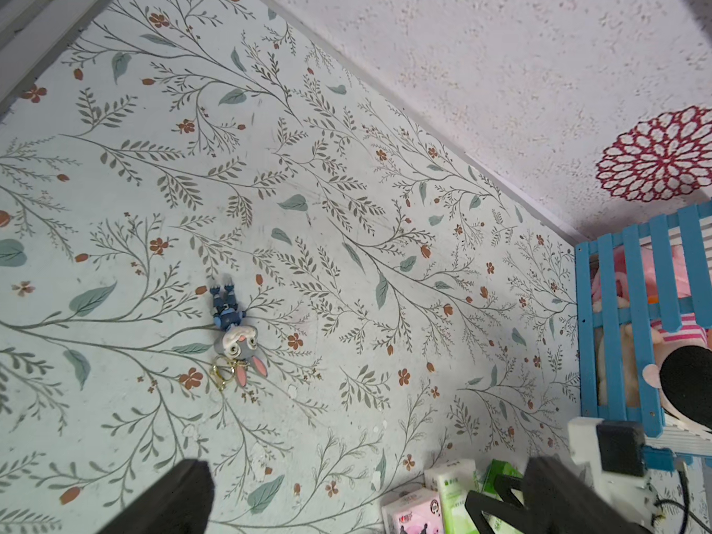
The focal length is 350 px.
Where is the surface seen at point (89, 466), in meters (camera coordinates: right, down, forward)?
(-0.177, 0.125, 0.242)

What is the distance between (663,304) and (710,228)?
0.119 meters

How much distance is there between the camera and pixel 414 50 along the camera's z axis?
0.468m

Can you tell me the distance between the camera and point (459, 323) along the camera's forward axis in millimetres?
441

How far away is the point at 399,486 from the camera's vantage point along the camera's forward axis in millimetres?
343

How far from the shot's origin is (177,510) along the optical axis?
0.262ft

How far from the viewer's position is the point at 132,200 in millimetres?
306

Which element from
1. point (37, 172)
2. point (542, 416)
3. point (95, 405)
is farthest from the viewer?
point (542, 416)

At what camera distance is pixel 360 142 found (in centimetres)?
44.4

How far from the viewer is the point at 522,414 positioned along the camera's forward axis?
450mm

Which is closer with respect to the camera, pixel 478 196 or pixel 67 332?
pixel 67 332

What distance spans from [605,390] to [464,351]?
25.5 centimetres

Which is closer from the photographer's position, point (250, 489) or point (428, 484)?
point (250, 489)

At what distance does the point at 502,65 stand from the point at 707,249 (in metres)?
0.378

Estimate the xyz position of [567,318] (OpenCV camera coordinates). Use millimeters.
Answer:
(349, 80, 553)

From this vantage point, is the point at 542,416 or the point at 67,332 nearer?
the point at 67,332

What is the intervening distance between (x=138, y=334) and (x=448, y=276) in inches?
13.33

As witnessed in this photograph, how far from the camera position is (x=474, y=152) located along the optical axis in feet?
1.784

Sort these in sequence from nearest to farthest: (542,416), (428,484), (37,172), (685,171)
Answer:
(37,172) → (428,484) → (542,416) → (685,171)

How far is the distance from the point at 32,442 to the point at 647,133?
2.342ft

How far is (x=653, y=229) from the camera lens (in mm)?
509

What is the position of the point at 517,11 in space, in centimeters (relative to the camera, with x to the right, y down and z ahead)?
(18.6, -27.3, 39.7)

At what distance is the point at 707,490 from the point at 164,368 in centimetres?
97.9
